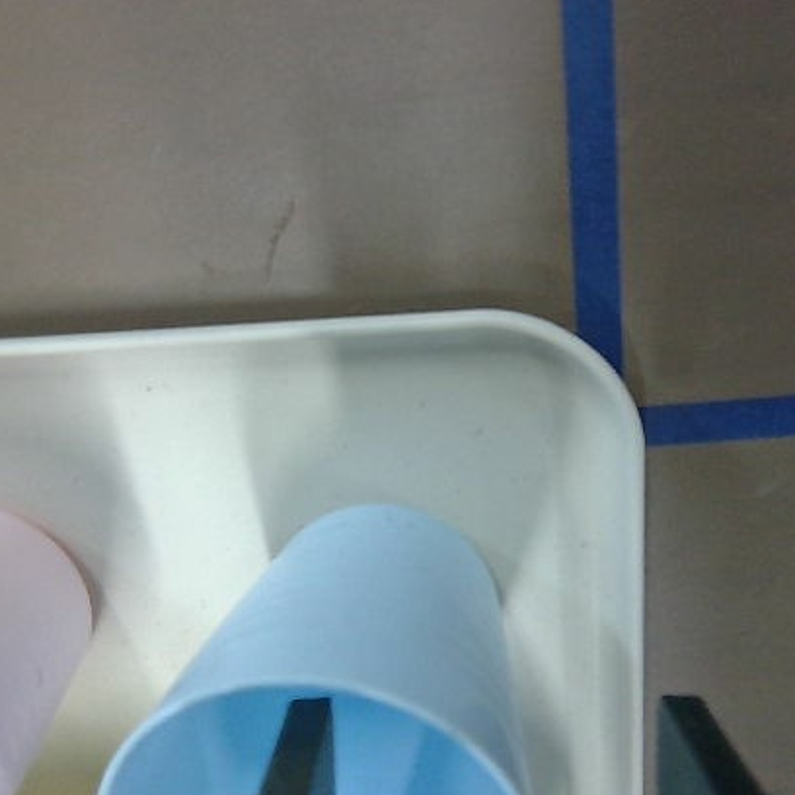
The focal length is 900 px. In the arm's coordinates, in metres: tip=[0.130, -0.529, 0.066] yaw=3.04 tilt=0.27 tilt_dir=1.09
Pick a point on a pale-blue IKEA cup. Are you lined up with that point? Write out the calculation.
Pale-blue IKEA cup: pixel (375, 612)
Spot straight below the gripper: (503, 734)
Offset right in the picture ~ -0.024 m
Offset up in the picture ~ 0.017 m
Picture right, in the arm's axes = (cos(yaw), sin(yaw)) = (cos(3.04), sin(3.04)) = (-0.995, 0.101)
Picture up, in the arm's axes = (-sin(yaw), cos(yaw)) = (-0.101, -0.995)
Move = offset right * picture right + offset up * picture up = -0.024 * (-0.995, 0.101) + 0.017 * (-0.101, -0.995) = (0.022, -0.019) m
Target = tip + move = (0.130, -0.529) + (0.022, -0.019) = (0.152, -0.548) m
Distance to move = sqrt(0.022**2 + (-0.019)**2) = 0.029 m
Lined up (within 0.02 m)? 0.029 >= 0.02, so no
